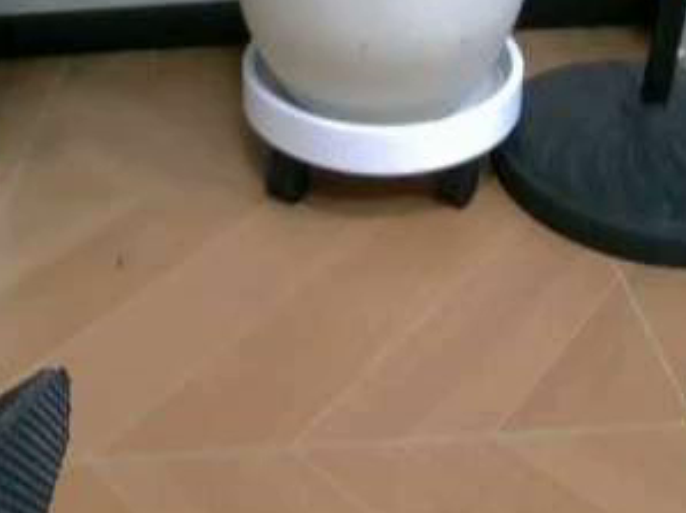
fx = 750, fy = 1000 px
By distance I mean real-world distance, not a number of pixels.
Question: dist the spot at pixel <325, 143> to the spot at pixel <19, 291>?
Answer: Estimated: 41.2cm.

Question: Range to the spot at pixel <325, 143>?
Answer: Somewhere near 97.4cm.

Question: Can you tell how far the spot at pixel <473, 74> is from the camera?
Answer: 98.0cm from the camera.

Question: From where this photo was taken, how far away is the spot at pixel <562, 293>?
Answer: The camera is 91.6cm from the spot at pixel <562, 293>.

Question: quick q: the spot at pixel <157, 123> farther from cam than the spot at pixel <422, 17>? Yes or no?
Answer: Yes.

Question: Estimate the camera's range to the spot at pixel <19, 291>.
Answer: 91.6cm.

